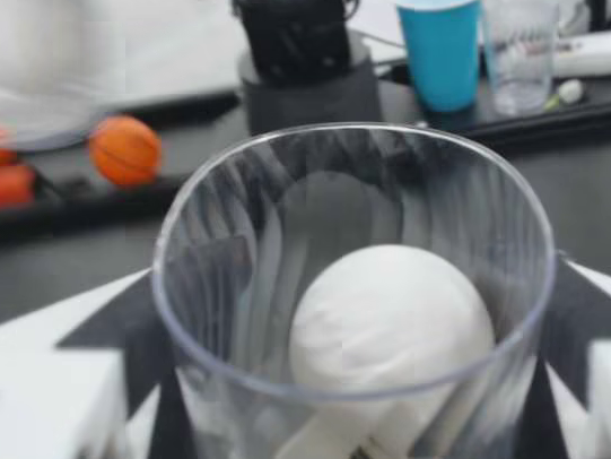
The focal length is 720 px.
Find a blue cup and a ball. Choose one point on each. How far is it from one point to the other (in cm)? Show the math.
Blue cup: pixel (444, 51), depth ≈ 66.8 cm
Ball: pixel (124, 147), depth ≈ 64.6 cm
Gap in the image plane ≈ 30.3 cm
Depth gap = 66.8 - 64.6 = 2.2 cm
Distance = sqrt(gap in the image plane^2 + depth gap^2) = sqrt(30.3^2 + 2.2^2) = 30.4 cm
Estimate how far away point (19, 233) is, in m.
0.634
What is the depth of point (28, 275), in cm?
58.7
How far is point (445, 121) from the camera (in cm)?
70.2
